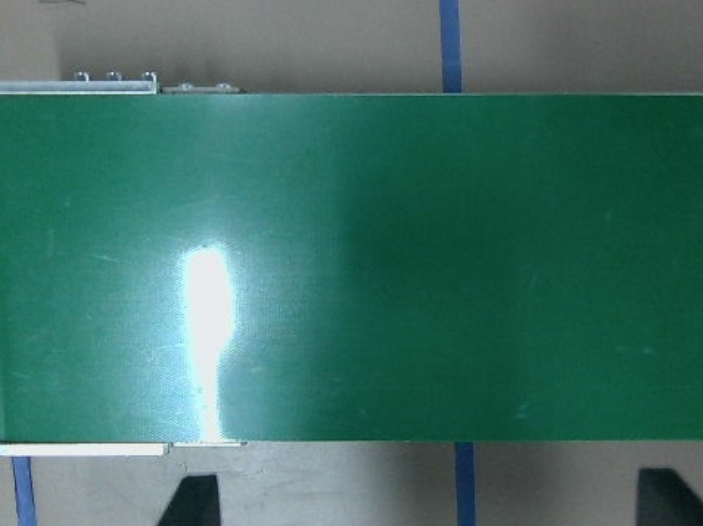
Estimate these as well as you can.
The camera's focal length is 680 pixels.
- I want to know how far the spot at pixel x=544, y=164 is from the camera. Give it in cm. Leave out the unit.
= 29.7
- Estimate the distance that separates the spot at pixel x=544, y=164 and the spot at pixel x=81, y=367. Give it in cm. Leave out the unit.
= 22.4
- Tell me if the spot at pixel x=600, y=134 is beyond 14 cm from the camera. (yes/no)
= yes
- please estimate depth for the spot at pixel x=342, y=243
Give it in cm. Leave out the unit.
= 30.2
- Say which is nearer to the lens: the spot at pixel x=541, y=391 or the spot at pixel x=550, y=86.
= spot at pixel x=541, y=391
